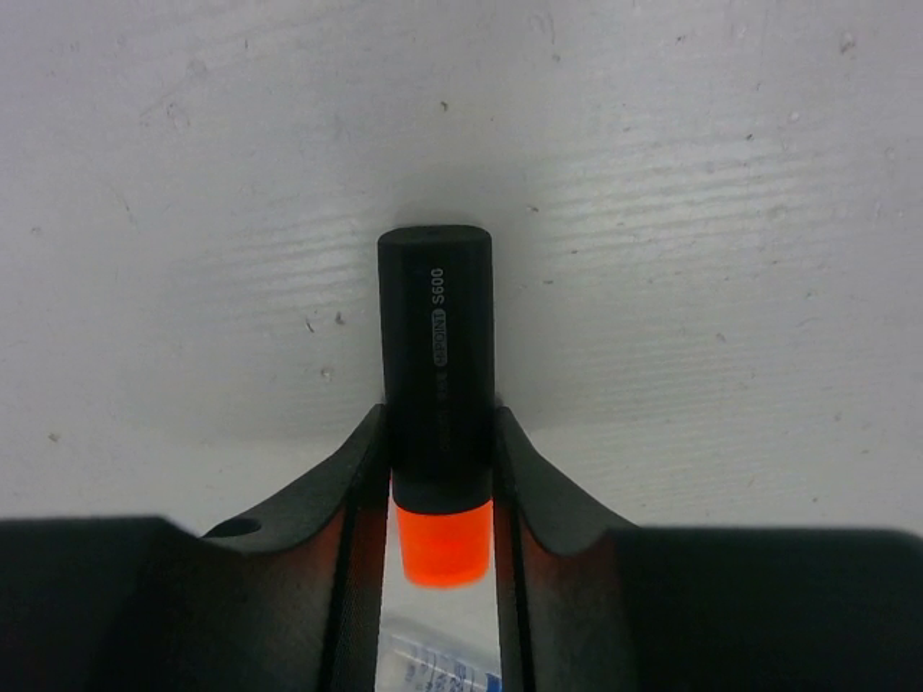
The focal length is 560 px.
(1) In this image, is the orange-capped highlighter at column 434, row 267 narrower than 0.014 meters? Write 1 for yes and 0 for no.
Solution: 0
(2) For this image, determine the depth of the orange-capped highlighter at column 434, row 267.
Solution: 0.115 meters
